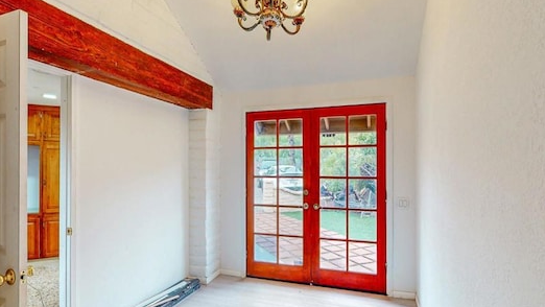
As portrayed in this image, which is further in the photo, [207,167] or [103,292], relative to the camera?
[207,167]

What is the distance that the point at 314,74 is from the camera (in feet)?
11.4

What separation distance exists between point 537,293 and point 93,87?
293 cm

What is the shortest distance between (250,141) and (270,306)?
6.45 feet

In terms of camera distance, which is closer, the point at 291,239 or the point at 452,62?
the point at 452,62

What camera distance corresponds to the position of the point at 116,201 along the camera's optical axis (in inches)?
106

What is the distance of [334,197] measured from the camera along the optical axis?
349cm

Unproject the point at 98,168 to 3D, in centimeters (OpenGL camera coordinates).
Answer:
(-145, -13, -252)

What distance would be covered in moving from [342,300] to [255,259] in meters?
1.22

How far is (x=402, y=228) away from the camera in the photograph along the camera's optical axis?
3.21m

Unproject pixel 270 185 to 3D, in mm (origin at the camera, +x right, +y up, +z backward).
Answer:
(-15, -411, -3783)

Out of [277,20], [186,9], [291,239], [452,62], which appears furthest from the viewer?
[291,239]

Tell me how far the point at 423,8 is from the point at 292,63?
136cm

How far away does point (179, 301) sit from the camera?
3.08 meters

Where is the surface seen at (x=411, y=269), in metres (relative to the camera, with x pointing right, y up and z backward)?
(1.53, -1.28, -3.15)

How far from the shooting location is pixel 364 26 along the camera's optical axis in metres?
2.89

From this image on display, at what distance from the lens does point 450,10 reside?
66.6 inches

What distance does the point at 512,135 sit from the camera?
916 mm

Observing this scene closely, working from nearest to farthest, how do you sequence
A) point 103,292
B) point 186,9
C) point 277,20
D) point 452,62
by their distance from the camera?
point 452,62, point 277,20, point 103,292, point 186,9

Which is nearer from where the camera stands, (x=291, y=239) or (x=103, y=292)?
(x=103, y=292)

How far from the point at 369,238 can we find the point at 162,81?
9.12ft

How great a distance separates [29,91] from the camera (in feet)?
12.8

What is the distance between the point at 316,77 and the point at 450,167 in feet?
7.03
